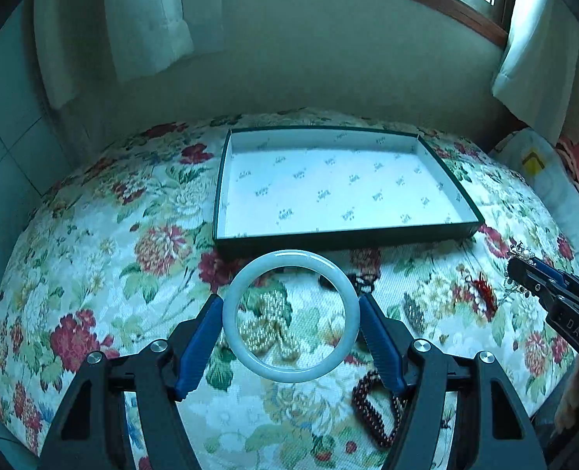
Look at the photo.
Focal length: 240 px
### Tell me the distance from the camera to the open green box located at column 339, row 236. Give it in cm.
22.2 cm.

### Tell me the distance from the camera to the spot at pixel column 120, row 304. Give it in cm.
19.4 cm.

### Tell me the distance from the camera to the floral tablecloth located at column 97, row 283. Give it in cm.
20.5 cm.

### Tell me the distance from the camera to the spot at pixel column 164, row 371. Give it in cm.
6.2 cm.

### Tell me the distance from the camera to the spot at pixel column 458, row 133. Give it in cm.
59.6 cm.

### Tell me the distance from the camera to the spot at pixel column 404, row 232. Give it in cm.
23.0 cm.

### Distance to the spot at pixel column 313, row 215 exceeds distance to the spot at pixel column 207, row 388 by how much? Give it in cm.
11.5 cm.

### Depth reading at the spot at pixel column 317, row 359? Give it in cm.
17.8 cm.

